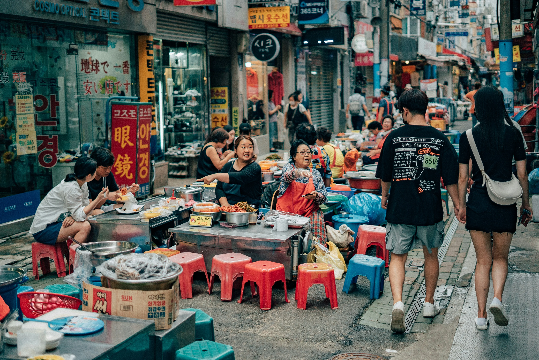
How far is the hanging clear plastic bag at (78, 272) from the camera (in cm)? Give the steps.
Opposite edges: (87, 250), (72, 285)
True size: about 34.6 cm
Apparent size = sqrt((87 - 72)^2 + (285 - 250)^2) = 38 px
Focal length: about 540 px
Depth = focal length * true size / apparent size = 540 * 34.6 / 38 = 491.7 cm
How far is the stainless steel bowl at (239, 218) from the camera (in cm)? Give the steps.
Opposite edges: (226, 218), (256, 218)
True size: about 34.9 cm
Apparent size = 256 - 226 = 30 px
Depth = focal length * true size / apparent size = 540 * 34.9 / 30 = 628.2 cm
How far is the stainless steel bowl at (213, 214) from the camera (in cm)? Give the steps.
Opposite edges: (192, 213), (222, 214)
True size: about 35.4 cm
Apparent size = sqrt((222 - 192)^2 + (214 - 213)^2) = 30 px
Depth = focal length * true size / apparent size = 540 * 35.4 / 30 = 637.2 cm
